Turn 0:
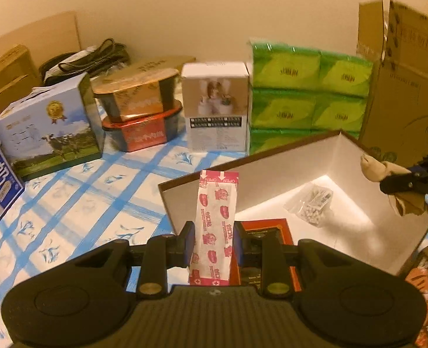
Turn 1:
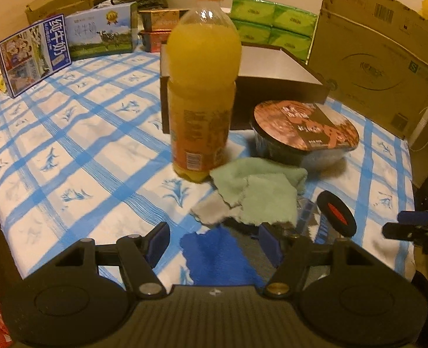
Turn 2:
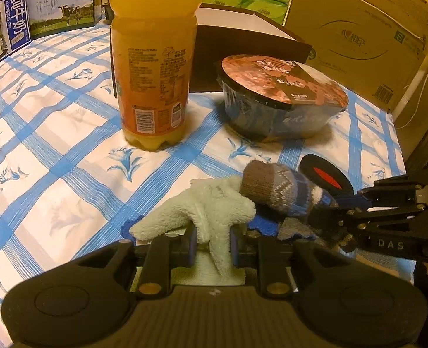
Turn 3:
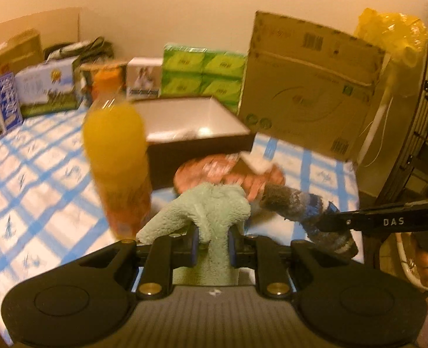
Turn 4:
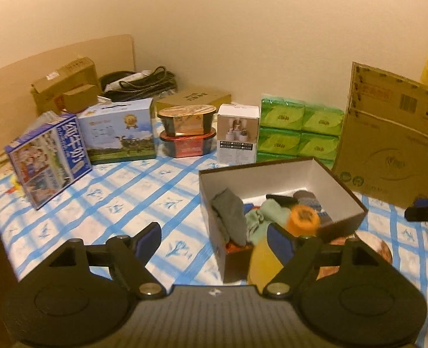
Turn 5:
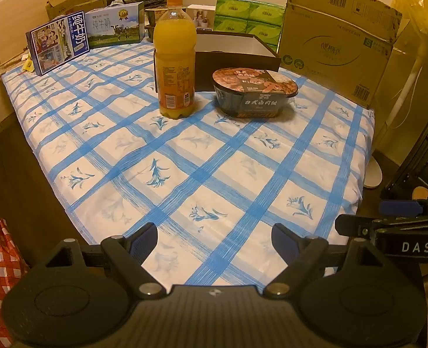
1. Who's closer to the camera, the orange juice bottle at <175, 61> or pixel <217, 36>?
orange juice bottle at <175, 61>
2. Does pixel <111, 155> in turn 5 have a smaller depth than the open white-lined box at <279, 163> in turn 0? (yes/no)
no
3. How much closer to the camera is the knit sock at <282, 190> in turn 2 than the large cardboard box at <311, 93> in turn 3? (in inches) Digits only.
15.5
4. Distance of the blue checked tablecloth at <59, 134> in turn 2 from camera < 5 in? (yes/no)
no
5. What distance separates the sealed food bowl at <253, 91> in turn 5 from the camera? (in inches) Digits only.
17.4
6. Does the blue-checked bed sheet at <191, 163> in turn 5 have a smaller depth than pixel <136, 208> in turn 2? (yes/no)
no
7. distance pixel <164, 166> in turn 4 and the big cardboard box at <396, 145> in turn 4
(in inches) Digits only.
30.5
